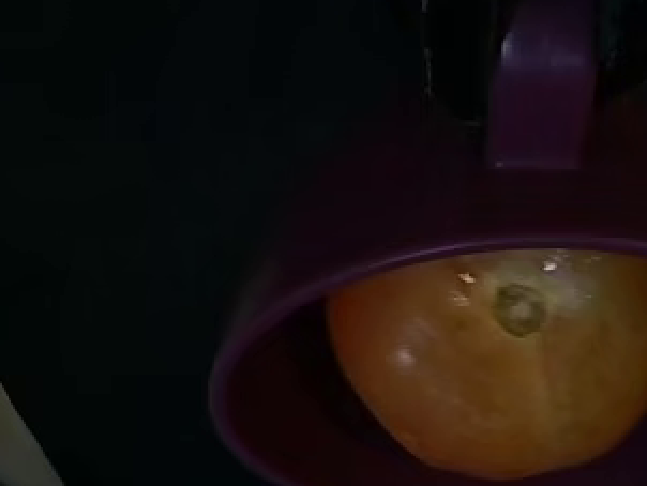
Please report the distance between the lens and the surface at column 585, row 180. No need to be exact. 9 centimeters
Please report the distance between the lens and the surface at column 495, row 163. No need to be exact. 9 centimeters
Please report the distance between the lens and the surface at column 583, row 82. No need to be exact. 8 centimeters
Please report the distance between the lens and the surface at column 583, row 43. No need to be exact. 8 centimeters
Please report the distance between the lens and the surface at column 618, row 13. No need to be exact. 7 centimeters
